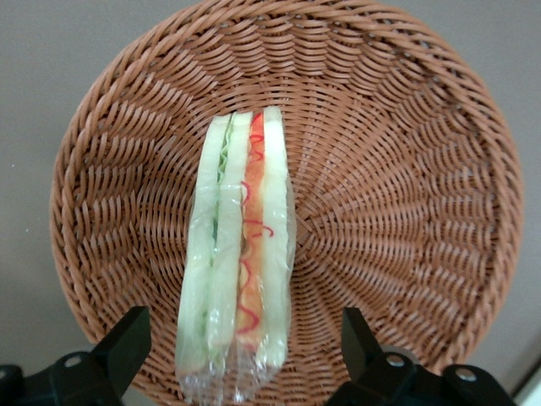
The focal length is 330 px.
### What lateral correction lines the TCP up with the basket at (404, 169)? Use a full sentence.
The side offset from the fingertips to the basket at (404, 169) works out to 10.8 cm right.

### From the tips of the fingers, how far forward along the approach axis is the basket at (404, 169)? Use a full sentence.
The fingertips would come level with the basket at (404, 169) after a forward move of 8.4 cm.

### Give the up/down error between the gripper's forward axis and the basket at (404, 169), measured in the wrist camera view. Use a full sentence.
In the gripper's frame, the basket at (404, 169) sits relative to its pointing line, up or down, at 6.7 cm up.

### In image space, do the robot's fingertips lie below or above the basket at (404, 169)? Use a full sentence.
In the camera image, the robot's fingertips are below the basket at (404, 169).

